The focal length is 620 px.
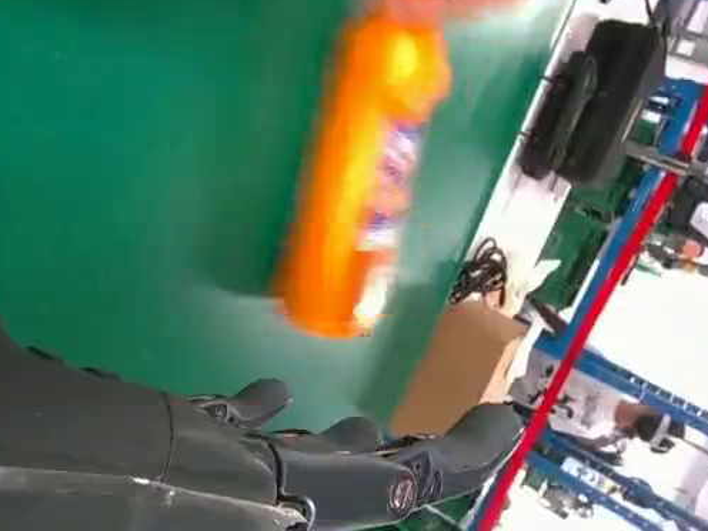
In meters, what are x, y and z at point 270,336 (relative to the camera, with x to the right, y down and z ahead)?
(-0.073, 0.062, 0.543)

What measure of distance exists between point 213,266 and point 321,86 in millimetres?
149

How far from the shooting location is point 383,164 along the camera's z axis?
1.417ft

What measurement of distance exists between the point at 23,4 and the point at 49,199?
0.089m

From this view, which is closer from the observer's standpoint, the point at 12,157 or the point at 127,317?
the point at 12,157

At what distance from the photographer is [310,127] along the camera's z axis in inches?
17.91

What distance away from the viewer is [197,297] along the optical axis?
1.425 ft

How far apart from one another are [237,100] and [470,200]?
505 millimetres

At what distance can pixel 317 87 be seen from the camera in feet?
1.438

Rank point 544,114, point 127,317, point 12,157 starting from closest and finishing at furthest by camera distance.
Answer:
point 12,157
point 127,317
point 544,114

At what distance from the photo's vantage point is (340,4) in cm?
41.6

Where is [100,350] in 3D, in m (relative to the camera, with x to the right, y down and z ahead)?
(-0.154, 0.052, 0.376)

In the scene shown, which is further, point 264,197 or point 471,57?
point 471,57

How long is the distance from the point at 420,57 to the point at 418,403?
2.044ft

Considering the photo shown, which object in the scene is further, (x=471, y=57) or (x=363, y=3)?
(x=471, y=57)

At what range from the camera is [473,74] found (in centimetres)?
65.1

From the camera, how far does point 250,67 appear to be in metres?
0.374

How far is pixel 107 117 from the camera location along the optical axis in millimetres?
307

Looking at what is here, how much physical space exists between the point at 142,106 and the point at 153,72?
0.060 ft

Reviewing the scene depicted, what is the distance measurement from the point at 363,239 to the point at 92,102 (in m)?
0.212

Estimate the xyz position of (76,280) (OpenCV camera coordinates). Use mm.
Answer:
(-151, 8, 337)

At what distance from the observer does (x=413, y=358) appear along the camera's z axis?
932 mm

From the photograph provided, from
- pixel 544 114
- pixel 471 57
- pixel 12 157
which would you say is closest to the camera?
pixel 12 157
